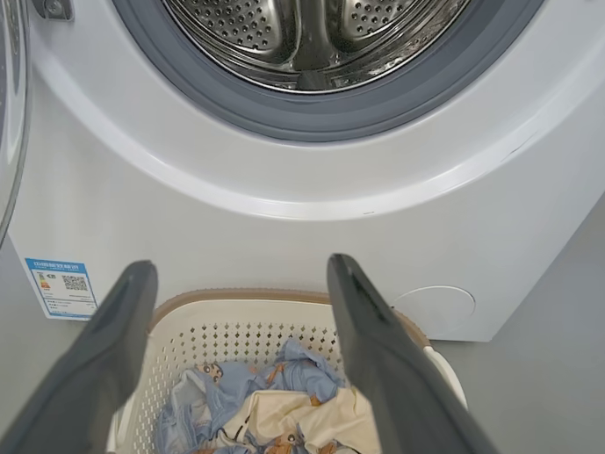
Q: Compute the depth of point (485, 306) in camera coordinates.
A: 0.522 meters
Q: How far would I have to move to get from point (431, 67) to point (485, 306) in a straight line?
A: 0.301 meters
Q: is the camera less than 0.4 meters away from point (200, 87)
Write 1 for yes and 0 for no.
A: 1
Q: Which one's further back, point (431, 67) or point (435, 445)?
A: Point (431, 67)
Q: Depth to point (39, 161), please.
A: 0.338 meters
Q: How much distance separates the camera from point (133, 61)?
A: 0.305 meters
Q: What's the depth to point (459, 55)?
A: 0.324 meters
